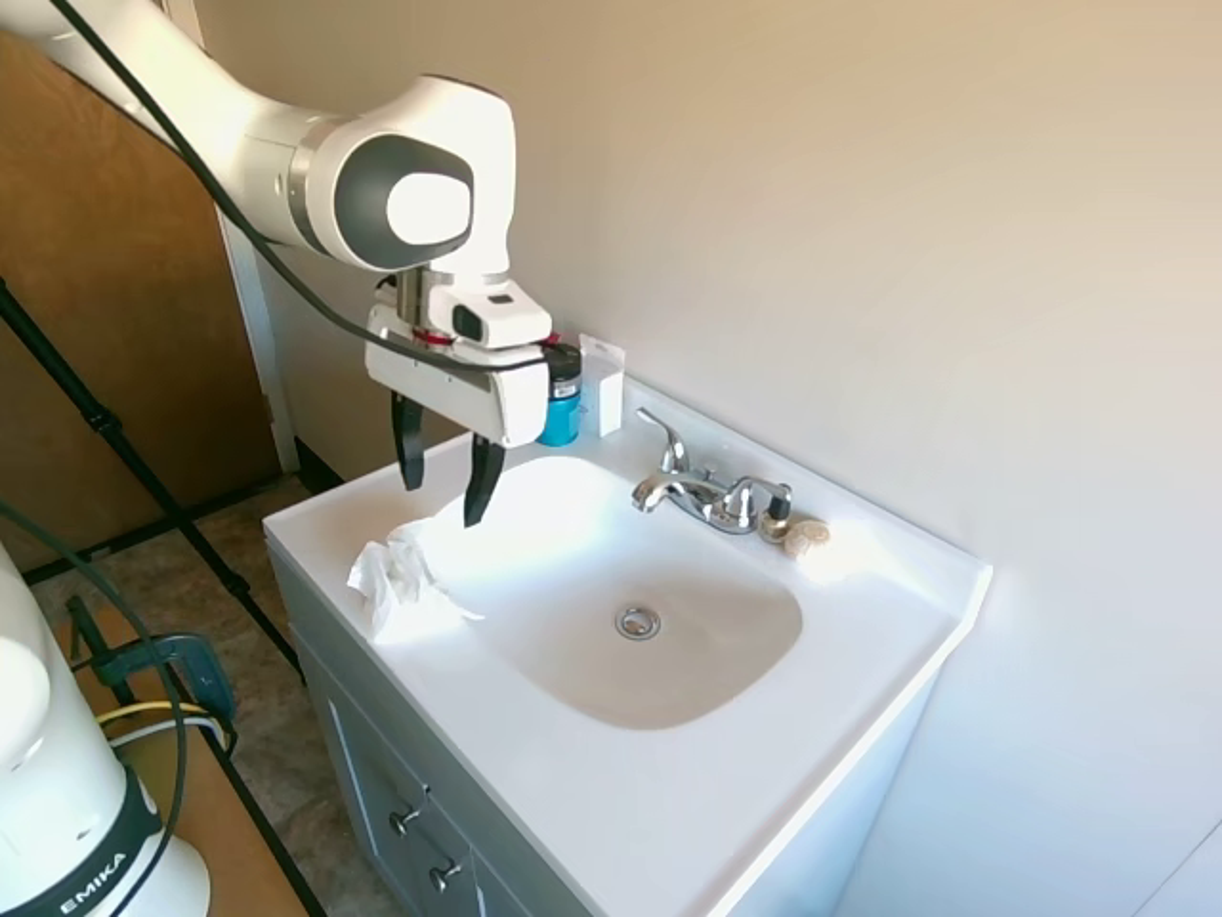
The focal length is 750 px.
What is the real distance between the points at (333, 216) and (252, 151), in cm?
8.8
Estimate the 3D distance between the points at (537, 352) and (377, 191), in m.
0.174
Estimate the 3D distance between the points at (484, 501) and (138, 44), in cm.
38.8
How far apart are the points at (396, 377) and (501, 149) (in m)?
0.219
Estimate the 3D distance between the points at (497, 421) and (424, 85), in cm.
24.3
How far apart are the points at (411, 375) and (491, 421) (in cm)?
10.4
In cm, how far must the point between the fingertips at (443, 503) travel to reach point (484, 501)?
5.6
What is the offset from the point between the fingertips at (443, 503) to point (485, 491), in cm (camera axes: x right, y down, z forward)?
4.5, -1.2, -4.1
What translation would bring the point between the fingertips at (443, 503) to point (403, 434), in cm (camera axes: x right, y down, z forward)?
-3.6, -6.3, -0.4
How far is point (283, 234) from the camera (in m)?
0.514
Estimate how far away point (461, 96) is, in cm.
52.1
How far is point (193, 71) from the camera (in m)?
0.460
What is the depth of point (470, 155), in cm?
53.0
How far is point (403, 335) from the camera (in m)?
0.642
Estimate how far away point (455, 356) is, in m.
0.603
